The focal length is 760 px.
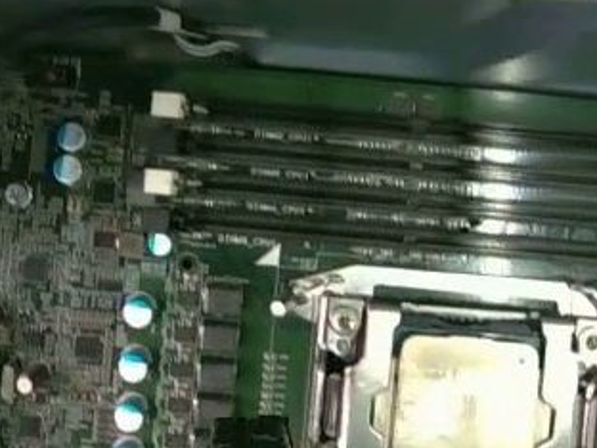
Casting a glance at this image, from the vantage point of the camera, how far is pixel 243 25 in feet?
0.589

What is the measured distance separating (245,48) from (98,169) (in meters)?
0.055

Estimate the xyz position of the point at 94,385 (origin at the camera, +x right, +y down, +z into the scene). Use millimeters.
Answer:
(-59, 47, 218)

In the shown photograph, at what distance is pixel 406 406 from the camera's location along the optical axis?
0.728 feet

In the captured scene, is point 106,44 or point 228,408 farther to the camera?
point 228,408

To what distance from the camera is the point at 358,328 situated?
22.1 cm

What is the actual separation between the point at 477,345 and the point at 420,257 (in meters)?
0.028

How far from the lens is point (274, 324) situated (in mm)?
223

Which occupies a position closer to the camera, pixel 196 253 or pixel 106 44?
pixel 106 44

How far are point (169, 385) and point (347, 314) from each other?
0.055 metres

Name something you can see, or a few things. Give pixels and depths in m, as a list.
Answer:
- metal-framed socket (335, 397): 0.221 m

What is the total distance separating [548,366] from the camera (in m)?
0.226

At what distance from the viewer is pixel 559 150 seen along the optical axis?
0.743 feet

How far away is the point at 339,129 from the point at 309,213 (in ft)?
0.084

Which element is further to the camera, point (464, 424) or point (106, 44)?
point (464, 424)

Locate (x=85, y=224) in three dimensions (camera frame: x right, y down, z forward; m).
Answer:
(-0.061, 0.000, 0.214)

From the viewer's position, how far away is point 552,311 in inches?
9.01

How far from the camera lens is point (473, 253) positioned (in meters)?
0.227
